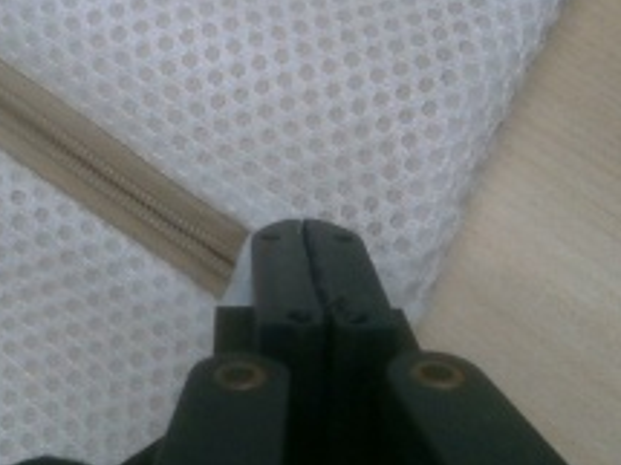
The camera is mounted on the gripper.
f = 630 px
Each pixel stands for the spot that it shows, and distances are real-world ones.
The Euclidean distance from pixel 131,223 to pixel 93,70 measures 0.03 metres.
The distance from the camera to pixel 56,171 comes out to 0.10 metres.
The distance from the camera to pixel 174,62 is 0.10 metres.
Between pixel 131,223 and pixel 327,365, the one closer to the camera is pixel 327,365.
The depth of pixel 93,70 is 0.10 metres.
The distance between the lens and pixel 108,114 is 0.10 metres.
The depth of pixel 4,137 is 0.10 metres.
